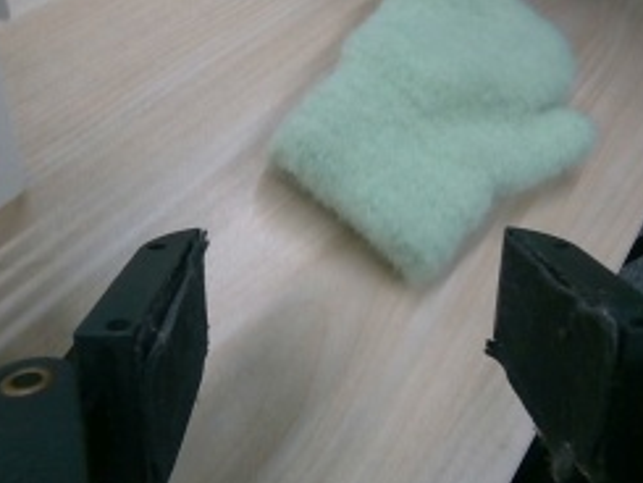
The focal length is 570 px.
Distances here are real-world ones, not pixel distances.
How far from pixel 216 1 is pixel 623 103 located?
15.9 centimetres

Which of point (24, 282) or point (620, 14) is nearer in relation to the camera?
point (24, 282)

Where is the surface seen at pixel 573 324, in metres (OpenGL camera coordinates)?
(0.034, -0.011, -0.078)

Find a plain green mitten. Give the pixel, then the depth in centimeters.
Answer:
[429, 124], 16.1 centimeters

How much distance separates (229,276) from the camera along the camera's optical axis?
0.147 metres

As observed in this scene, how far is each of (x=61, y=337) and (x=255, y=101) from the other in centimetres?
9.0

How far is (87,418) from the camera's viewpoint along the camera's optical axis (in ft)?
0.227

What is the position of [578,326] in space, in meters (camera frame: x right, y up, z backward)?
(0.034, -0.011, -0.077)

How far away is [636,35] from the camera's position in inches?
9.73

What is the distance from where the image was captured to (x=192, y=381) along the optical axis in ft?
0.302

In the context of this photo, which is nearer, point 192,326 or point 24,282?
point 192,326

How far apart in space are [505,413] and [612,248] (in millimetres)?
72

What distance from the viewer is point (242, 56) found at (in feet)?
0.609

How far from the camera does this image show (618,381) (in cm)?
7.0

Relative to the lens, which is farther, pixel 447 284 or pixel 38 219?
pixel 447 284

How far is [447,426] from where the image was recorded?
0.142m

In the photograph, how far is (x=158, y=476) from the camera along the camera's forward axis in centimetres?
7.2

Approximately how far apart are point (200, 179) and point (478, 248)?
0.084m
